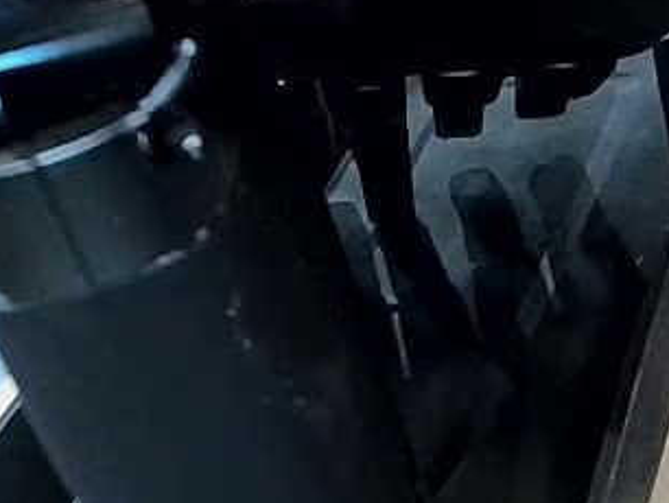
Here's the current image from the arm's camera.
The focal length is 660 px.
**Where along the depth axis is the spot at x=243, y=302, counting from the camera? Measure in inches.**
2.5 inches

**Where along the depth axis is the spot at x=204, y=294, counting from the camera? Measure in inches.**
2.4 inches

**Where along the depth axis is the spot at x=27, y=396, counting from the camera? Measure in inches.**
2.7 inches

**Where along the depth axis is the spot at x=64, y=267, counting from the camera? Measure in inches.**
2.3 inches

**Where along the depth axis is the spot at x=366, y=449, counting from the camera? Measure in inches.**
2.9 inches

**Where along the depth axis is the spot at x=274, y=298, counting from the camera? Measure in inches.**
2.5 inches

